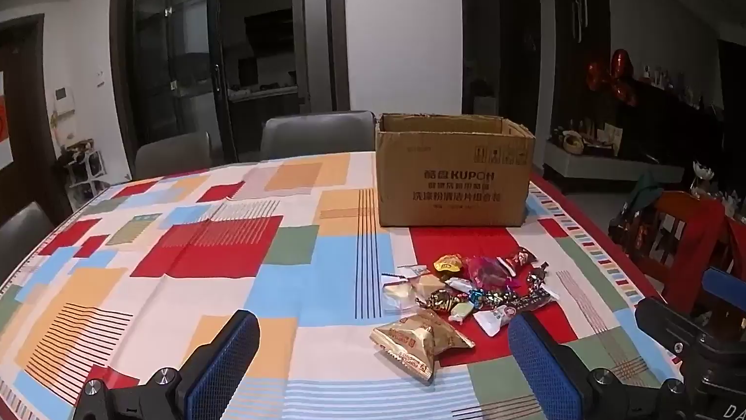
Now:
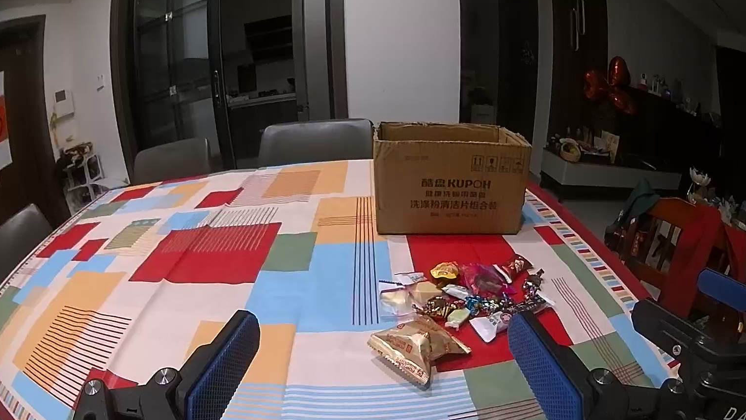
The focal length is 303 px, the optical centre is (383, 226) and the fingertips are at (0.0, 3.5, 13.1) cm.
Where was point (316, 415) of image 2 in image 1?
[318, 411]
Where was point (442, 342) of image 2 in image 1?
[445, 337]
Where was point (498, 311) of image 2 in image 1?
[502, 304]
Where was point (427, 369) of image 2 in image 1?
[431, 363]
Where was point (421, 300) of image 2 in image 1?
[424, 293]
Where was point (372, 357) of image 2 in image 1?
[375, 351]
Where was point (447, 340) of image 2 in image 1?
[450, 334]
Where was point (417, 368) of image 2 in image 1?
[420, 363]
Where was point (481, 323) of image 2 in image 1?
[485, 317]
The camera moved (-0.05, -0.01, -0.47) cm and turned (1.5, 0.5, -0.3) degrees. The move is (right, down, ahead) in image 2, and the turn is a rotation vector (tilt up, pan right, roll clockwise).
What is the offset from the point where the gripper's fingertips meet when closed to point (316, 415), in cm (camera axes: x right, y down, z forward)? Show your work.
Same point in image 1: (318, 411)
Lens distortion: too large to triangulate
Depth by eye ≈ 21.8 cm
Right of the camera ≈ -5.8 cm
Down from the camera ≈ 16.2 cm
From the fingertips = (right, down, depth) - fingertips = (-5.8, 16.2, 21.8) - (0.0, 3.5, 13.1) = (-5.8, 12.7, 8.7) cm
Would the fingertips close on that exact spot? no
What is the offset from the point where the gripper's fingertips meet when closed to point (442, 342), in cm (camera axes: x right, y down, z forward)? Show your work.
Same point in image 1: (445, 337)
Lens distortion: small
Without the rotation = (445, 337) rotated by (-1.5, -0.5, 0.3) degrees = (442, 346)
Disparity in y = 346 - 342 = 4 px, too small to triangulate
Depth by eye ≈ 25.5 cm
Right of the camera ≈ 5.3 cm
Down from the camera ≈ 10.4 cm
From the fingertips = (right, down, depth) - fingertips = (5.3, 10.4, 25.5) - (0.0, 3.5, 13.1) = (5.3, 6.9, 12.4) cm
Would the fingertips close on that exact spot? no
